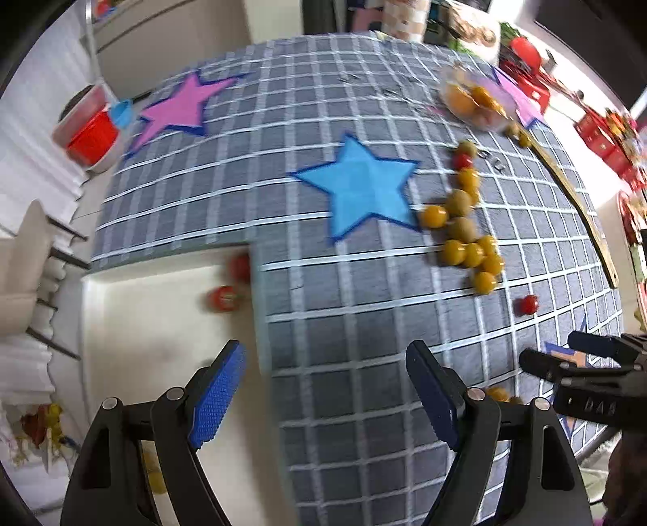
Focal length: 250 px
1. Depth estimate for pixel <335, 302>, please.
195 millimeters
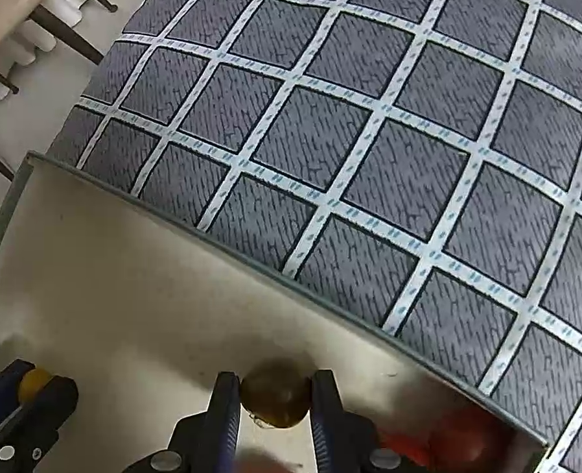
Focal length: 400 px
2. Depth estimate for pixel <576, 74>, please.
124 millimeters
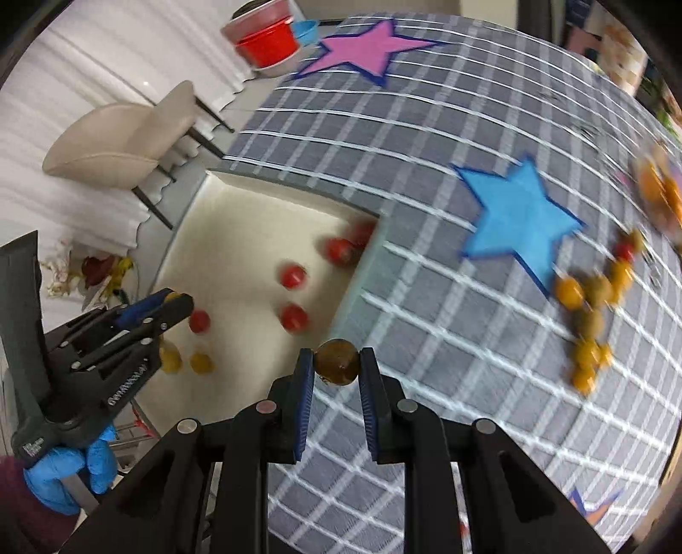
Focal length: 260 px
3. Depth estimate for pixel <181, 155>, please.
1168 millimeters
